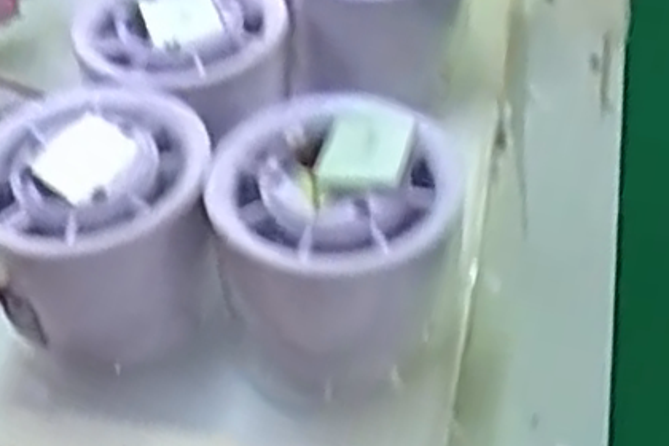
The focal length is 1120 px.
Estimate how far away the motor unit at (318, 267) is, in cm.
26.4
